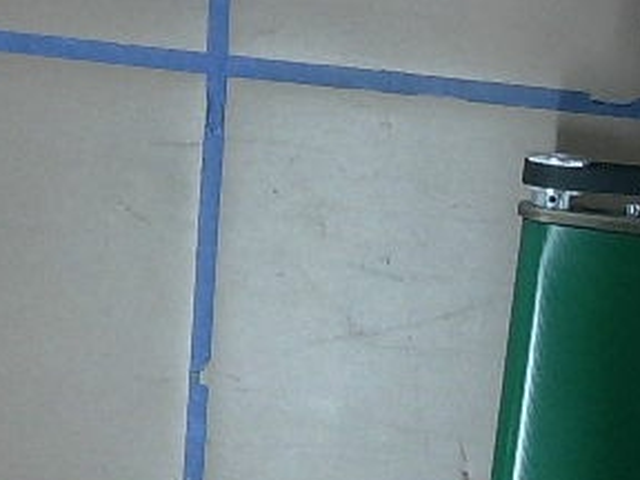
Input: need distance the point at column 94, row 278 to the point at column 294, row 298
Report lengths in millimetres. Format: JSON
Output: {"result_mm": 100}
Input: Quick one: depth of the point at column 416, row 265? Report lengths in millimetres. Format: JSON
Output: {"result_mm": 499}
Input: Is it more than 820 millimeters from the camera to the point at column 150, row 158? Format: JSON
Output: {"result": false}
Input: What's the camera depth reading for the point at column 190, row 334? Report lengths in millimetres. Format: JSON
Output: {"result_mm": 528}
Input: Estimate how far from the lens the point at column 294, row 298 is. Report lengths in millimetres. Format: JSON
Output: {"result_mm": 514}
